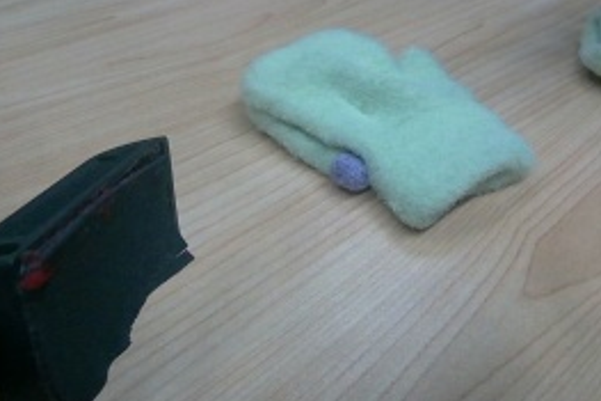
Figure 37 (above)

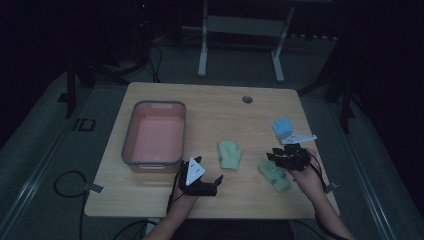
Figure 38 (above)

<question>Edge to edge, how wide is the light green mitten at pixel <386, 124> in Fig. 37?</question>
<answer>Around 107 millimeters across.</answer>
